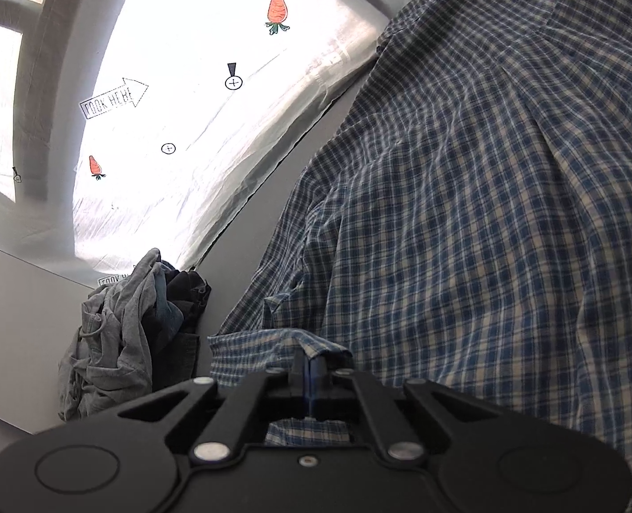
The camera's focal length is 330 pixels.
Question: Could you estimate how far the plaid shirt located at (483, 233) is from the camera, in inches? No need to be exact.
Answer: 6 inches

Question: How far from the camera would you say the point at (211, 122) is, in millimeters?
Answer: 523 millimeters

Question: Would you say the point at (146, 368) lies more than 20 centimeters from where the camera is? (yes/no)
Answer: yes

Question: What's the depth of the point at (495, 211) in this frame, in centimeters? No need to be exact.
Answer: 15 centimeters

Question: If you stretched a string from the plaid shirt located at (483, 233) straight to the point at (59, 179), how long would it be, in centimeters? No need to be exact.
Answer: 80 centimeters

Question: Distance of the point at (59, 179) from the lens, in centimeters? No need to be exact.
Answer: 57 centimeters

